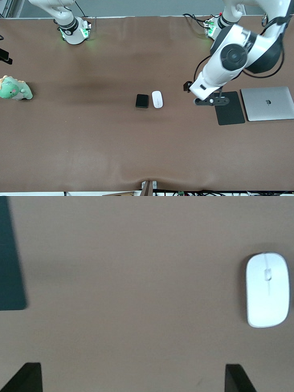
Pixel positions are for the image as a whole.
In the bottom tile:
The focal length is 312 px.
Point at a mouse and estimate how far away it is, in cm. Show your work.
Pixel: (267, 291)
Edges: (245, 290), (290, 288)
Size in pixels = sqrt((290 - 245)**2 + (290 - 288)**2) = 45 px
Physical size ~ 6.1 cm
Depth = focal length * physical size / size in pixels = 312 * 6.1 / 45 = 42.3 cm
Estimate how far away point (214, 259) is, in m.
0.443
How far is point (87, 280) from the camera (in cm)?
45.4
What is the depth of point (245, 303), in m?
0.462
